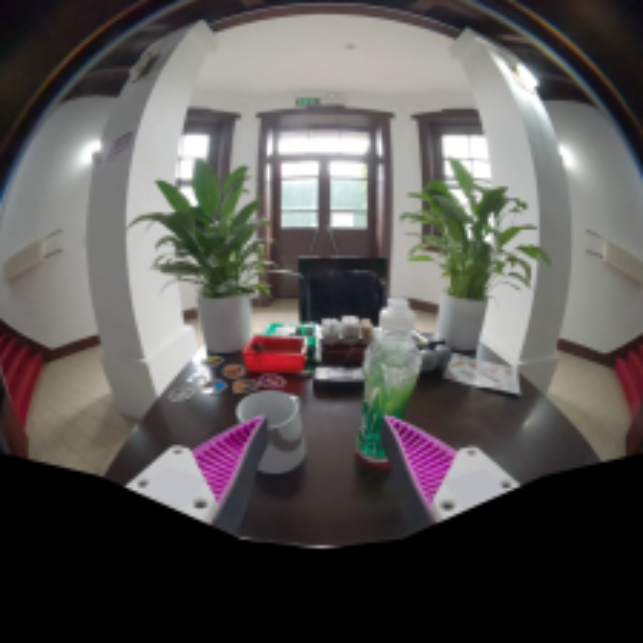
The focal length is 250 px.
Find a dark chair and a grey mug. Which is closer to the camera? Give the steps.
Dark chair: pixel (340, 288), depth ≈ 110.3 cm
Grey mug: pixel (277, 429), depth ≈ 27.4 cm
Comparison: 27.4 < 110.3
Closer to the camera: grey mug
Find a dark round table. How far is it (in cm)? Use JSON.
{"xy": [331, 495], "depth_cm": 27.5}
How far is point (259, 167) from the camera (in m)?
2.772
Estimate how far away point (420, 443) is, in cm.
10.7
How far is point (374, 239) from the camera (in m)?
3.246
